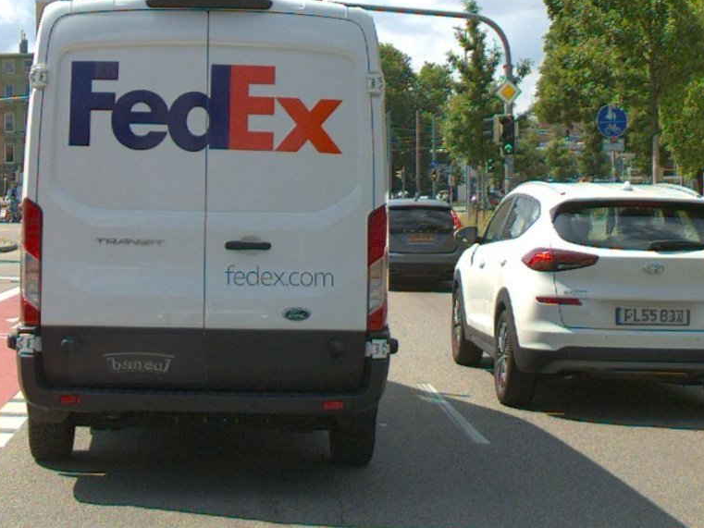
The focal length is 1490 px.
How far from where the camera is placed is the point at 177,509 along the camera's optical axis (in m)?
7.50

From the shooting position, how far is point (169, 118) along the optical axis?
7529 millimetres

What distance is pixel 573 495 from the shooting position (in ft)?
26.2

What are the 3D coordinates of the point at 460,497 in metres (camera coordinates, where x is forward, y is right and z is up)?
(7.84, 0.55, -1.15)

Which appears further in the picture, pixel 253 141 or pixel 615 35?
pixel 615 35

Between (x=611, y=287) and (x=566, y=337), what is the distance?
466 mm

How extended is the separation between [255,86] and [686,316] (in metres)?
4.46

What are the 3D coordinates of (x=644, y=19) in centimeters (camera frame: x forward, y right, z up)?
(2007, 387, 310)

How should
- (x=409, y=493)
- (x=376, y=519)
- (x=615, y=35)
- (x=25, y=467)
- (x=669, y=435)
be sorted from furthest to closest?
(x=615, y=35)
(x=669, y=435)
(x=25, y=467)
(x=409, y=493)
(x=376, y=519)

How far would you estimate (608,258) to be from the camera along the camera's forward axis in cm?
1067

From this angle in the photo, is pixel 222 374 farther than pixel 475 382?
No

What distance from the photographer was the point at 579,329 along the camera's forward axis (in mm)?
10698

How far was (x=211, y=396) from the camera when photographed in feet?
24.5

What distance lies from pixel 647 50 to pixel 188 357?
1385 centimetres

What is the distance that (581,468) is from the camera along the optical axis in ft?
28.7

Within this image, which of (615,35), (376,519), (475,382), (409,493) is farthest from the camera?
(615,35)

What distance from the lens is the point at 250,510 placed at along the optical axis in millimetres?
7411

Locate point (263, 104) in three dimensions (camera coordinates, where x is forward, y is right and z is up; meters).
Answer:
(7.61, -0.46, 0.78)

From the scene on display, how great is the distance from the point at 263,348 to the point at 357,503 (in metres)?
0.88

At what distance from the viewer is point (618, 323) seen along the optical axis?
10.7 m

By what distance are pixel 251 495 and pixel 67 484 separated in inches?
39.5

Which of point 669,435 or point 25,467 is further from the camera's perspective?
point 669,435

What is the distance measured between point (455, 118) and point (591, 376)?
30233 millimetres
